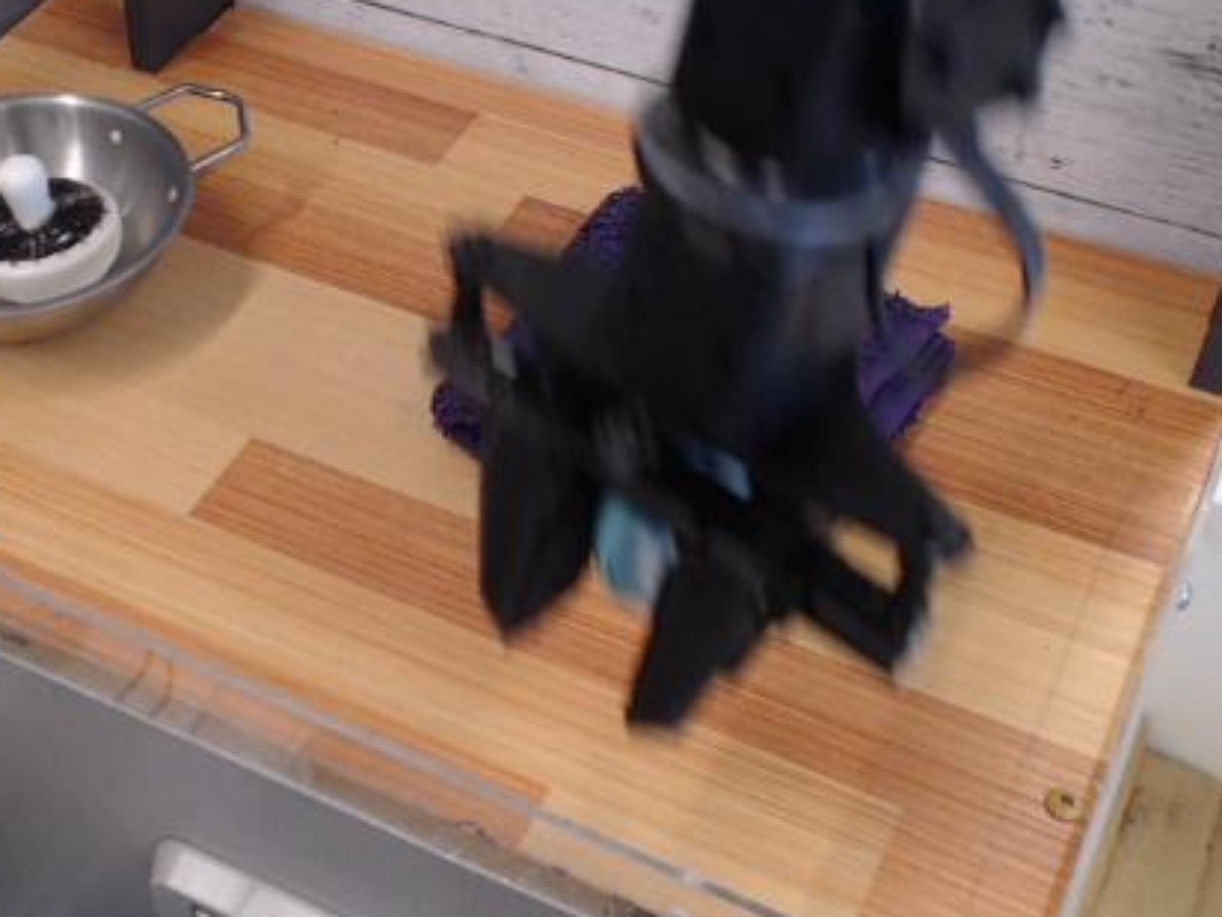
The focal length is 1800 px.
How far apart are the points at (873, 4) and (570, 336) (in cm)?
8.2
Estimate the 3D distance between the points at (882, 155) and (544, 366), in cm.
7.3
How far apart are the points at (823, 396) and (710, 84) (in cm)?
6.4
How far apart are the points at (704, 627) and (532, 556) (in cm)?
4.0
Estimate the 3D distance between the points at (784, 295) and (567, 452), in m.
0.057
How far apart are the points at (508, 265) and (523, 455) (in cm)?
3.3
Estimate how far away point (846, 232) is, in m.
0.260
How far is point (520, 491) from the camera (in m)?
0.315
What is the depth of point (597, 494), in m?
0.336
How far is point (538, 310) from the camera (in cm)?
30.3
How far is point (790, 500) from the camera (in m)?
0.294
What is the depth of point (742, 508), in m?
0.295
